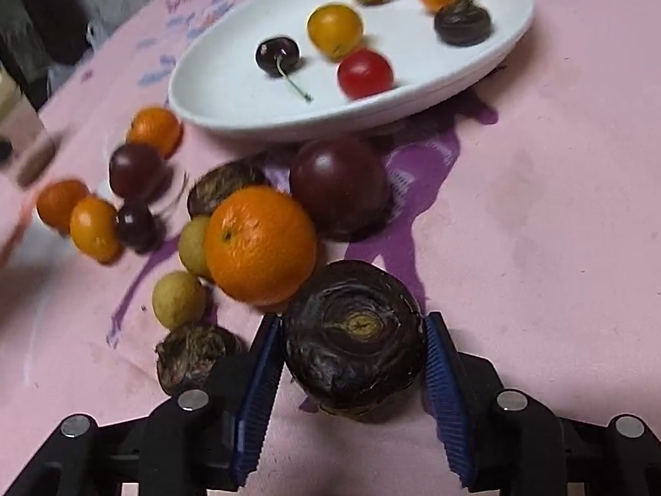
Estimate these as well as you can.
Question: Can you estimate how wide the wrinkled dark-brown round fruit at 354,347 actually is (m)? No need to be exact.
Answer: 0.04m

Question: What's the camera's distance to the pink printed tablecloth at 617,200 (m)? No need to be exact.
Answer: 0.14m

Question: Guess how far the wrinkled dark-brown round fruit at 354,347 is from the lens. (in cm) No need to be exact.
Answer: 10cm

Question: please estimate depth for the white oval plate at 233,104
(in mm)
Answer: 258mm

